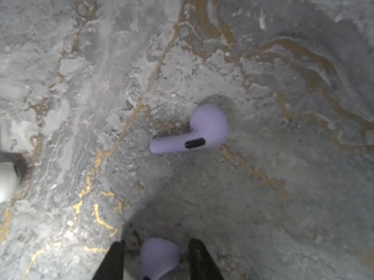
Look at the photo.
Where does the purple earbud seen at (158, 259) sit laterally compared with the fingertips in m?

0.002 right

